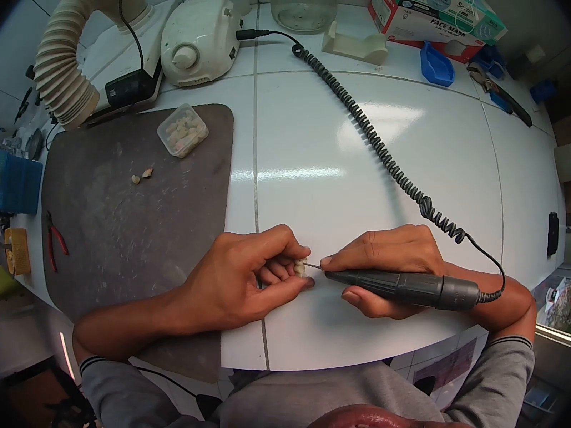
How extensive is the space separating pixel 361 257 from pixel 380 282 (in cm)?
2.8

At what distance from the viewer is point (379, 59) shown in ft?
0.765

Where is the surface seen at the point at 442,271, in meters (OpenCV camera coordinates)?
(0.146, 0.055, 0.161)

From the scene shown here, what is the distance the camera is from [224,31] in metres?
0.196

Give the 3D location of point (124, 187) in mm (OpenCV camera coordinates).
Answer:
(-227, -35, 247)

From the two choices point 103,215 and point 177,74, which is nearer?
point 177,74

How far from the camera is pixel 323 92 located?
0.245 m

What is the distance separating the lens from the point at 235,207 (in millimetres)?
245

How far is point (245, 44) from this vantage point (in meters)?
0.251

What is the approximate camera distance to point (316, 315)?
236 mm

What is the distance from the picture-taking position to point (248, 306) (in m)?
0.180

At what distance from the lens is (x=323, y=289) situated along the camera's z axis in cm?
23.5

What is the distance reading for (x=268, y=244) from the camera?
0.182 meters

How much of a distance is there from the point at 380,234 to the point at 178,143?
0.247 meters

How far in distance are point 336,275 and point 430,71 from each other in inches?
12.88

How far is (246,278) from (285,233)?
52mm

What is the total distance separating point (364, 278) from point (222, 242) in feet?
0.418

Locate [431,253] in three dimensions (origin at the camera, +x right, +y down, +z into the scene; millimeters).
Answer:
(121, 34, 151)

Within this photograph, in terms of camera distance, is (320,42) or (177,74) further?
(320,42)

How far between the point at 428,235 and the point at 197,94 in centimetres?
32.2
